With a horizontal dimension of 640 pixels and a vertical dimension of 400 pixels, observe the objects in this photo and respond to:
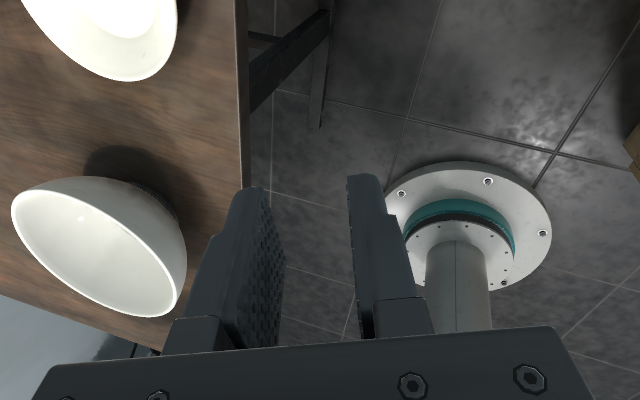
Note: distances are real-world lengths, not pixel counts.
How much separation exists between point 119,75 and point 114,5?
1.60 inches

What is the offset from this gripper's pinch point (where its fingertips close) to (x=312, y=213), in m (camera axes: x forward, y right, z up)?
(1.205, -0.026, -0.042)

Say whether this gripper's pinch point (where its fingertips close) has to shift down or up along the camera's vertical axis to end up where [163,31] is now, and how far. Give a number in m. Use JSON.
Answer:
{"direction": "up", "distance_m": 0.107}

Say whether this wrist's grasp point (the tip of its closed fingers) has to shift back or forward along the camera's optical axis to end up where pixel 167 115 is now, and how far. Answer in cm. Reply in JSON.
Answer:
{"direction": "forward", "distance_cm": 13.9}

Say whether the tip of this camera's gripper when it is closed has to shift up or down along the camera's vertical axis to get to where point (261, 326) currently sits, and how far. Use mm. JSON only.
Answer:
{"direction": "down", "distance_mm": 27}

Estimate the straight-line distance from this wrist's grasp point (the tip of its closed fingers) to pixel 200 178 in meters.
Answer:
0.20

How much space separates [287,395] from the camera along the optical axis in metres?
0.06

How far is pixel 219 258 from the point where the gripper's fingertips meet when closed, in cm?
4.4

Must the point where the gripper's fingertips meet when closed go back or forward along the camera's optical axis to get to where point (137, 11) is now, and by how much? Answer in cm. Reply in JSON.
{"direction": "forward", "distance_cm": 8.6}

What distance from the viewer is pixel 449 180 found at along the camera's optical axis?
1040mm

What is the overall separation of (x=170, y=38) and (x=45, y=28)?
90 mm

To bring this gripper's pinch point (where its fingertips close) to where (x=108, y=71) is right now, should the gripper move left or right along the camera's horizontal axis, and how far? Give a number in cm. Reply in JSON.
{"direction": "left", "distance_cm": 13.5}

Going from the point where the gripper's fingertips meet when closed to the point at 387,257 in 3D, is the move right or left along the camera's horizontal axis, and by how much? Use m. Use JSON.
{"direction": "right", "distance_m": 0.019}

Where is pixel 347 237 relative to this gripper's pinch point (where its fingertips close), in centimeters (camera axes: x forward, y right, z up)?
(123.1, 10.7, -13.5)

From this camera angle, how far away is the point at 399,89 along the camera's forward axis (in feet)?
3.17

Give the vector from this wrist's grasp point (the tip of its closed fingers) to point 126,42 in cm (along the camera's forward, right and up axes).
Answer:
(9.8, -12.2, 10.9)

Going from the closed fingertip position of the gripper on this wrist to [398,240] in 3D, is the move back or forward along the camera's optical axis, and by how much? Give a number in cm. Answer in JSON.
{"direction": "back", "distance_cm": 4.0}

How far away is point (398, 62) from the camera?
92.3 cm

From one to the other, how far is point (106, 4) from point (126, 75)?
4.2 cm

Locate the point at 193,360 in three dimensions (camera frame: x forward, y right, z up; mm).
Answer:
(66, -23, -30)
